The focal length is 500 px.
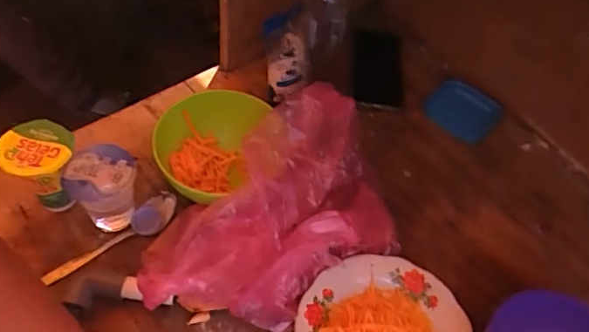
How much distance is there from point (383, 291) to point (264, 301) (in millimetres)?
138

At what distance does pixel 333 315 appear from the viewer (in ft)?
1.72

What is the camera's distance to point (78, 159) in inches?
20.54

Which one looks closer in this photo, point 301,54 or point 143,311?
point 143,311

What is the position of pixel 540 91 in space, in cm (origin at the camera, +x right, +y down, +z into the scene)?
(33.7, -10.3, 68.4)

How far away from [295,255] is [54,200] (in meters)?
0.29

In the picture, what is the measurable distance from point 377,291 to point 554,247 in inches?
9.15

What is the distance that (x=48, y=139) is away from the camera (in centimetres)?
51.9

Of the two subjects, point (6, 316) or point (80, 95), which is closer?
point (6, 316)

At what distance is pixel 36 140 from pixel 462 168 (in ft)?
1.66

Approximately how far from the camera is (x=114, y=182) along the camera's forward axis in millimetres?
520

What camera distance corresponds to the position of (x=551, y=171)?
2.221 ft

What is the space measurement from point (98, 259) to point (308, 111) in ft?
0.93

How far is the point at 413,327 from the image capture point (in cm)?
52.3

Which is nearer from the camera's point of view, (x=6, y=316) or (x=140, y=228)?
(x=6, y=316)

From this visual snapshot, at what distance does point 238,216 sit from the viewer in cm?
52.2

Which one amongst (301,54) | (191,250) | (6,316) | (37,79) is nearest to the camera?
(6,316)

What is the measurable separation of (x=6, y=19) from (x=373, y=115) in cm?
108.3

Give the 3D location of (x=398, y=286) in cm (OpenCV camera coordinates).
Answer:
(11.3, 13.2, 54.5)

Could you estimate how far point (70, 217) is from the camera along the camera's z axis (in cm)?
57.6

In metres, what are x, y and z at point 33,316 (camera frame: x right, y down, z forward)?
(-0.175, 0.101, 0.336)

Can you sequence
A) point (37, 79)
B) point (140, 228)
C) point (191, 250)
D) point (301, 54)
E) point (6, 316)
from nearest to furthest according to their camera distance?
point (6, 316)
point (191, 250)
point (140, 228)
point (301, 54)
point (37, 79)

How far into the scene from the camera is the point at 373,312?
51.9 centimetres
